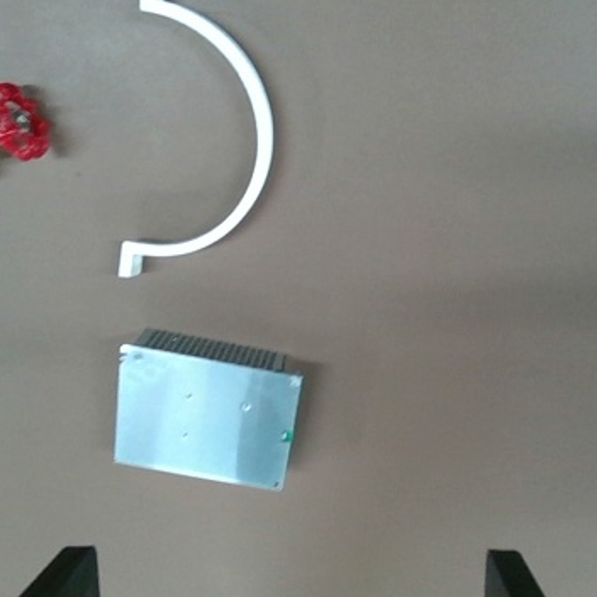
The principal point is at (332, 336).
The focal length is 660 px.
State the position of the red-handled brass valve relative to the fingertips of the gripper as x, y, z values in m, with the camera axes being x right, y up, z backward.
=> (-0.189, 0.193, -0.242)
